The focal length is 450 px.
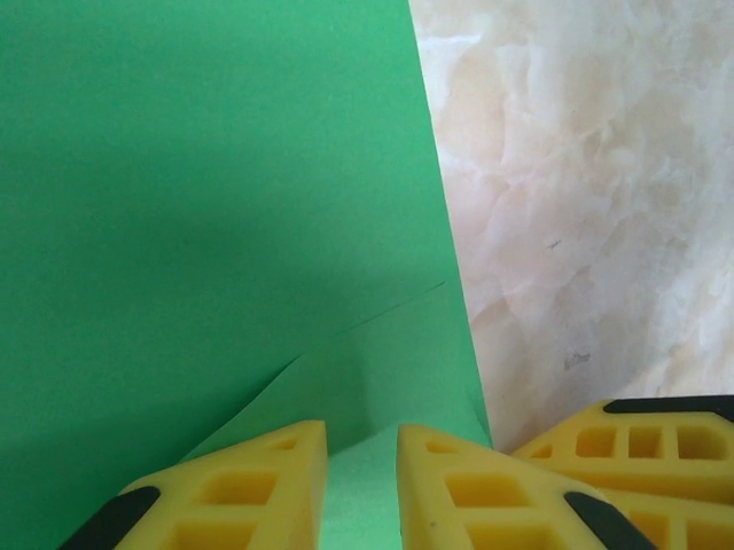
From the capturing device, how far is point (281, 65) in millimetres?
77

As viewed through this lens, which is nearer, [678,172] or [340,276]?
[340,276]

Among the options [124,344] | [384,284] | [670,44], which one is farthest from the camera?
[670,44]

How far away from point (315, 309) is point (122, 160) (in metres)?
0.042

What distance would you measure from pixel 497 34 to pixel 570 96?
0.107ft

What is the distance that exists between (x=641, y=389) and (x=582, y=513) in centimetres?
15.0

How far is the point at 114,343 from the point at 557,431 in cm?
10.9

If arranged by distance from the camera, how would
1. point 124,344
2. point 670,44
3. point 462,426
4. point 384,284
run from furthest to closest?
point 670,44 → point 462,426 → point 384,284 → point 124,344

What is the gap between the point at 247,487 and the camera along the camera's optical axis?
0.071m

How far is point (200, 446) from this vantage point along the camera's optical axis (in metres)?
0.080

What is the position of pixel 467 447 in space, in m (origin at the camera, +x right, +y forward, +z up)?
(0.019, 0.077, -0.029)

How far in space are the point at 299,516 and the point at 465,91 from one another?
0.295 ft

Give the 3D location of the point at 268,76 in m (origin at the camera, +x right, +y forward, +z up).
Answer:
(-0.015, 0.076, 0.034)

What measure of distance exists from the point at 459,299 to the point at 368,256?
3.1 centimetres

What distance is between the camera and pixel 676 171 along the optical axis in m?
0.162

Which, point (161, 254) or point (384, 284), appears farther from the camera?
point (384, 284)

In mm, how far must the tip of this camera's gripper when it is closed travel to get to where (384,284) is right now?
33

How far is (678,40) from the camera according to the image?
5.75 inches

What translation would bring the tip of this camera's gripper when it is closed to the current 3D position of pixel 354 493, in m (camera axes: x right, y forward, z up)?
(-0.002, 0.009, -0.015)

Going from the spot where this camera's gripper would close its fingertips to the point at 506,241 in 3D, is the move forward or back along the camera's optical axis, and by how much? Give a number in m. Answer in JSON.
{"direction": "forward", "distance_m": 0.024}

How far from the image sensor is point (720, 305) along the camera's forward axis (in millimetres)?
212

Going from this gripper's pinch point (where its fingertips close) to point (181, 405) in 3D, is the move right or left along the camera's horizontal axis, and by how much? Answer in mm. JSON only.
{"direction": "left", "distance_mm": 32}

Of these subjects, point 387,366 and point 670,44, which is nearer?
point 387,366

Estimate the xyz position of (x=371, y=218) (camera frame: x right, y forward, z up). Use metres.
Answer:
(0.002, 0.092, 0.012)

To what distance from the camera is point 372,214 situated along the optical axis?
0.302ft

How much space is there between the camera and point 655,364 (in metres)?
0.184

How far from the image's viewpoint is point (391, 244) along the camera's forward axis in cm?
9.6
